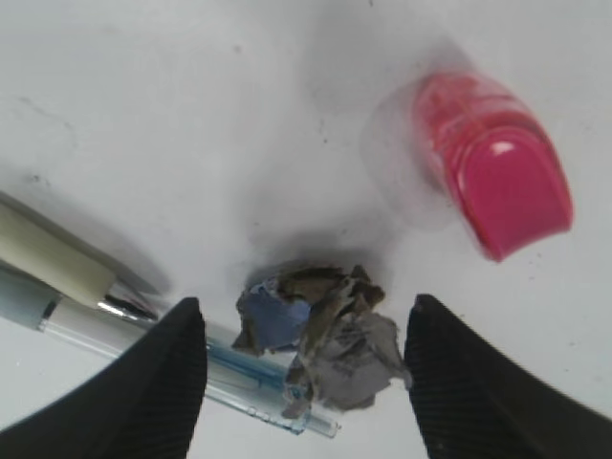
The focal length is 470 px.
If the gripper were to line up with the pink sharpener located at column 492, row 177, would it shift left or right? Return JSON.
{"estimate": "right"}
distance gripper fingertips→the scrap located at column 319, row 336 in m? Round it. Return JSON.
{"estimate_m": 0.01}
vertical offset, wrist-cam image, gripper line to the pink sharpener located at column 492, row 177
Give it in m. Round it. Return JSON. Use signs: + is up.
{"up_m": 0.04}
